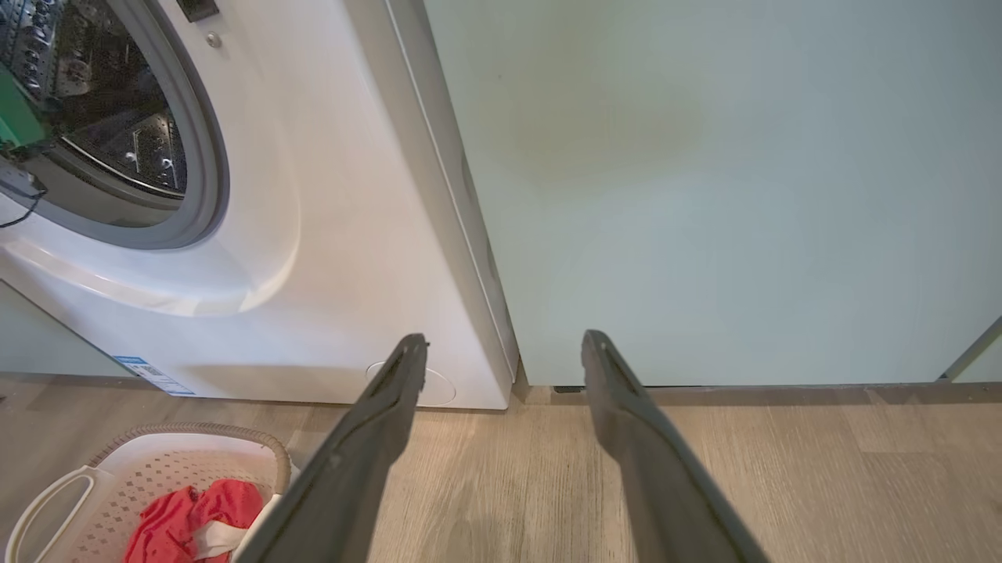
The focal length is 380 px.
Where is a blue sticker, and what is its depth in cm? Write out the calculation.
Pixel: (153, 376)
Edges: (119, 355), (190, 397)
Size in the image = √((190 - 119)² + (397 - 355)²) = 82 px
Physical size ≈ 12.4 cm
Distance = focal length × physical size / size in the image = 380 × 12.4 / 82 = 57.5 cm
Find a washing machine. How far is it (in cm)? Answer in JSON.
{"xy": [312, 234], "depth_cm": 30.5}
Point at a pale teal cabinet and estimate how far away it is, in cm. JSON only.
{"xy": [705, 195], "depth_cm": 24.3}
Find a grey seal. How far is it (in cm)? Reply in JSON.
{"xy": [210, 172], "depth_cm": 29.5}
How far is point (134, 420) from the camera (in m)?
0.67
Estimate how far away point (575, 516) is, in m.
0.41
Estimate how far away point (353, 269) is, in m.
0.33
